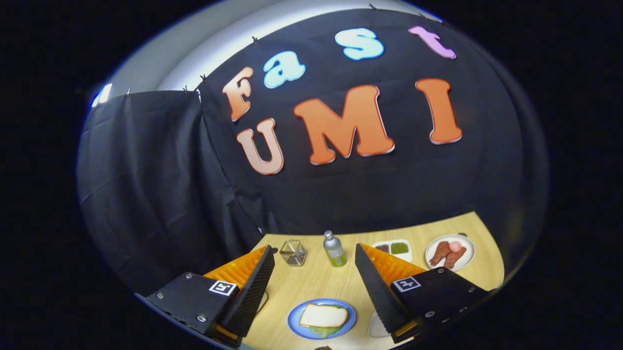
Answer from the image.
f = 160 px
Guess how far the white tray @ (407, 256) is from the lens.
[A] 0.82 m
[B] 0.44 m
[C] 0.23 m
[D] 0.12 m
[B]
Need depth of the point at (292, 148) from the camera.
[A] 0.73 m
[B] 1.40 m
[C] 2.69 m
[D] 0.38 m
[A]
What's the camera depth reading for the white plate @ (432, 248)?
[A] 2.59 m
[B] 0.41 m
[C] 0.76 m
[D] 1.40 m
[B]
Can you tell how far the point at (330, 62) is from the camera?
[A] 2.30 m
[B] 0.23 m
[C] 1.07 m
[D] 0.49 m
[D]
So how far away from us is the small bottle @ (334, 250) in this picture?
[A] 0.48 m
[B] 1.68 m
[C] 0.90 m
[A]
I need to know which of the point at (363, 98) and the point at (388, 224) is farther from the camera.
[A] the point at (388, 224)
[B] the point at (363, 98)
[A]
Estimate depth: the table @ (318, 279).
[A] 0.08 m
[B] 0.27 m
[C] 0.49 m
[D] 0.15 m
[C]
Compute the depth of the point at (302, 147) in camera coordinates.
[A] 1.46 m
[B] 0.71 m
[B]
